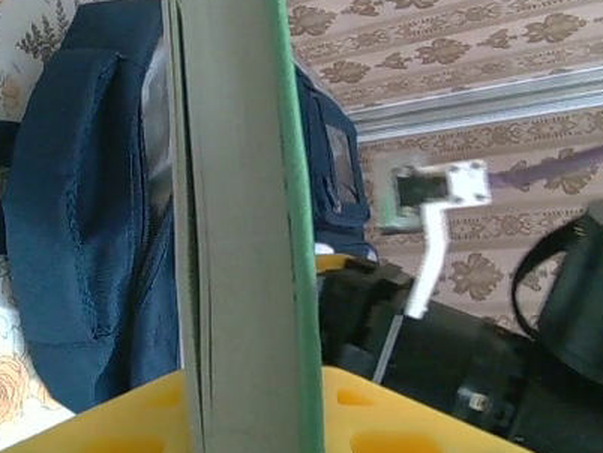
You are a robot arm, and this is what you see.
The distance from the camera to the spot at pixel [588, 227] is 9 inches.
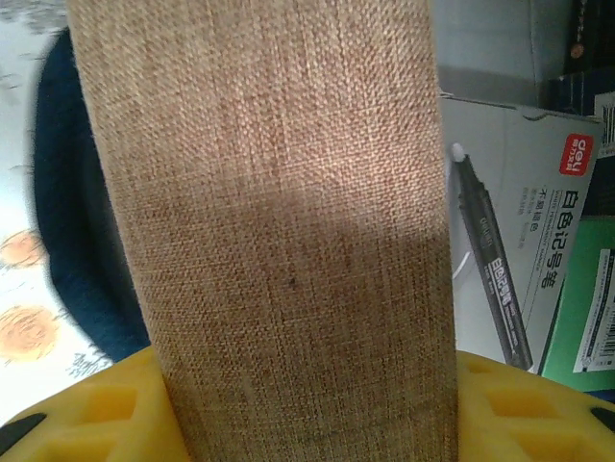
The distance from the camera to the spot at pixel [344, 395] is 3 inches.
